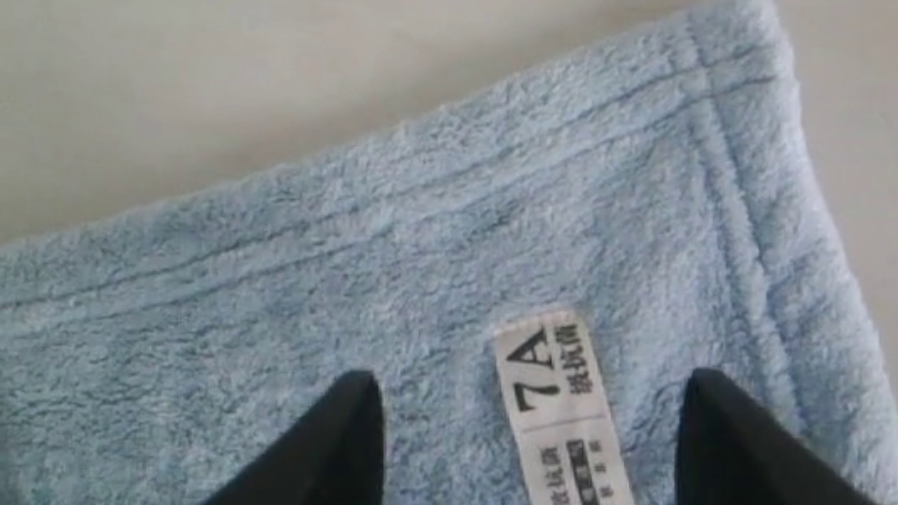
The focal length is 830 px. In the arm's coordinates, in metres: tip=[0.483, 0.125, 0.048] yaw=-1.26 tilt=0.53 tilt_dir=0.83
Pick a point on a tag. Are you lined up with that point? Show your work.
Tag: at (575, 457)
Where the gripper would land: (587, 399)
Error right in the image: about -0.002 m
Error up in the image: about -0.011 m
Image right, in the arm's axes = (cos(yaw), sin(yaw)) = (cos(-1.26), sin(-1.26)) = (0.306, -0.952)
Image up, in the arm's axes = (-sin(yaw), cos(yaw)) = (0.952, 0.306)
Move = error right * image right + error up * image up = -0.002 * (0.306, -0.952) + (-0.011) * (0.952, 0.306) = (-0.011, -0.001) m
Target = tip + move = (0.483, 0.125) + (-0.011, -0.001) = (0.472, 0.124) m
Distance to move = sqrt((-0.011)^2 + (-0.001)^2) = 0.011 m
Lined up (within 0.02 m)? 0.011 < 0.02, so yes
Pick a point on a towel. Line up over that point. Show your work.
Towel: at (338, 280)
Where the gripper would land: (587, 399)
Error right in the image: about -0.054 m
Error up in the image: about 0.022 m
Image right, in the arm's axes = (cos(yaw), sin(yaw)) = (cos(-1.26), sin(-1.26)) = (0.306, -0.952)
Image up, in the arm's axes = (-sin(yaw), cos(yaw)) = (0.952, 0.306)
Move = error right * image right + error up * image up = -0.054 * (0.306, -0.952) + 0.022 * (0.952, 0.306) = (0.004, 0.058) m
Target = tip + move = (0.483, 0.125) + (0.004, 0.058) = (0.487, 0.183) m
Distance to move = sqrt(0.004^2 + 0.058^2) = 0.058 m
Lined up already (within 0.02 m)? 0.058 >= 0.02, so no
